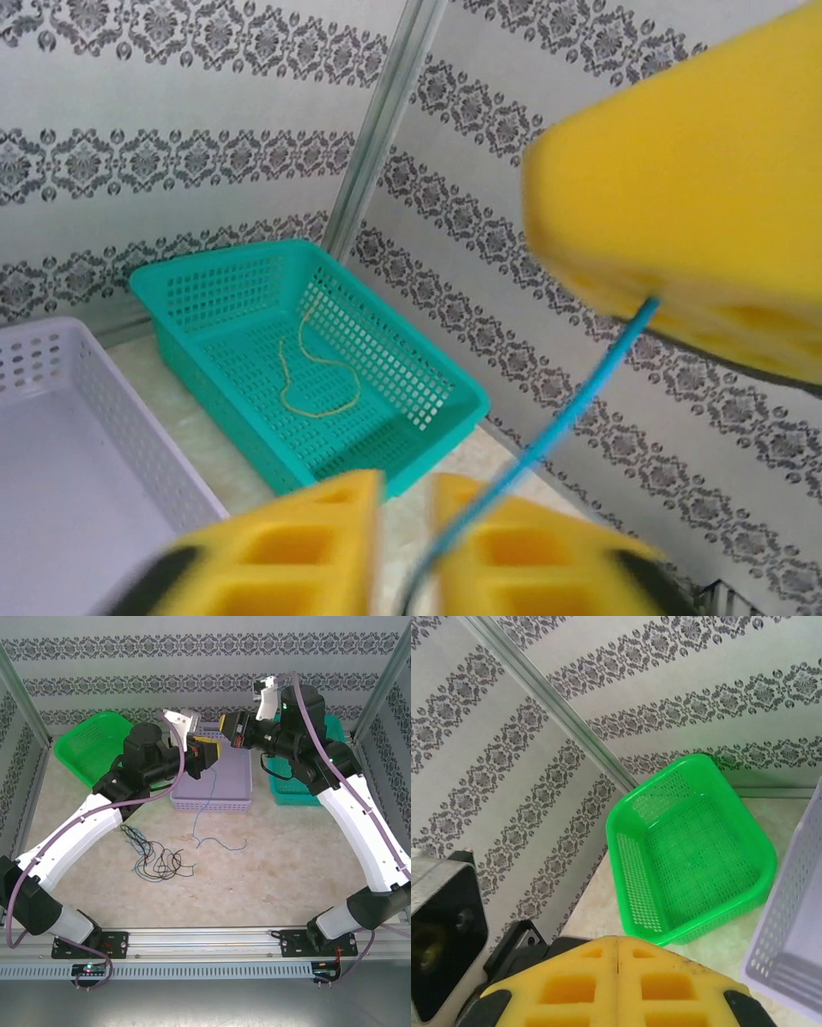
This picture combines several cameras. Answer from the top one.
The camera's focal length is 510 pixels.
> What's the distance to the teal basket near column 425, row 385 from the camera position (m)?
0.63 metres
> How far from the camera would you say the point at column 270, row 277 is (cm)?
68 centimetres
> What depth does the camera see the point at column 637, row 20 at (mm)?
534 millimetres
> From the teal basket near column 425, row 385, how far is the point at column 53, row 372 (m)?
0.40 metres
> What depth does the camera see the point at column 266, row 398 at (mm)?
590 millimetres
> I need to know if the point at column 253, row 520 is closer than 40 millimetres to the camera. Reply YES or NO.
NO
